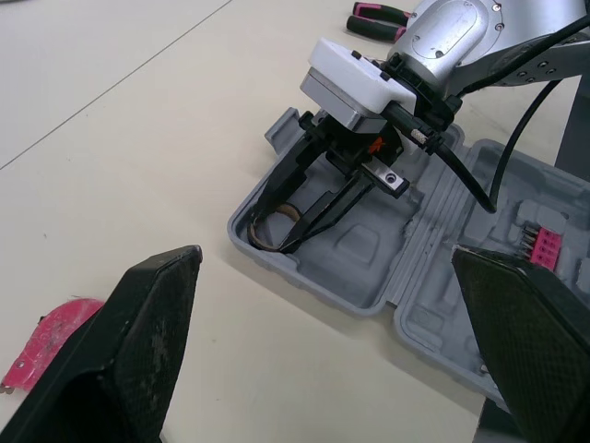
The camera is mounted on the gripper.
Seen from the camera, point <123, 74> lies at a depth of 0.35 metres.
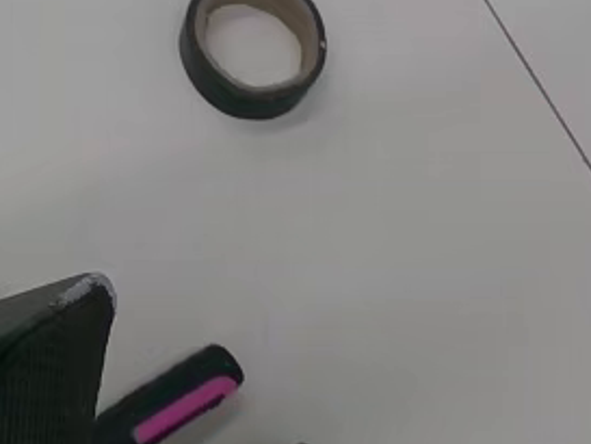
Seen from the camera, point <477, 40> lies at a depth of 0.27 metres.
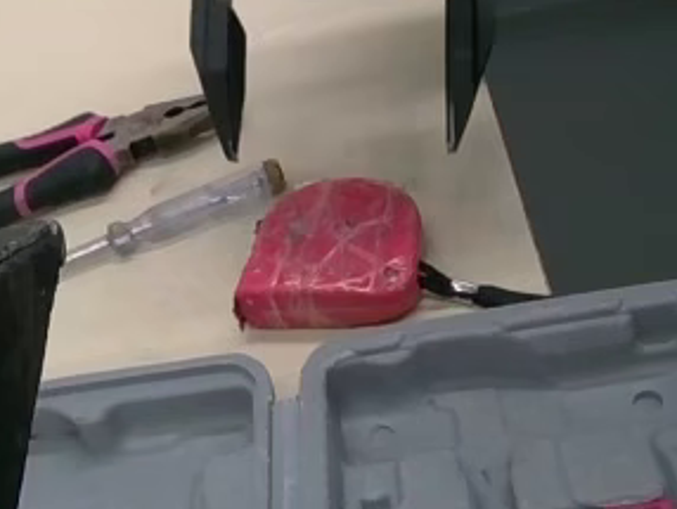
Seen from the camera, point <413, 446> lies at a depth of 0.25 metres.
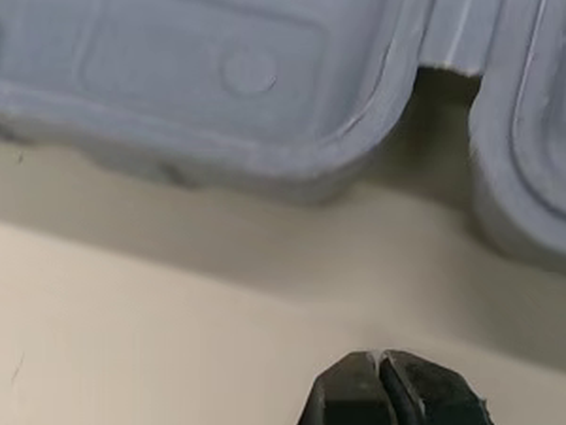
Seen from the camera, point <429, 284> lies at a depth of 0.10 metres.
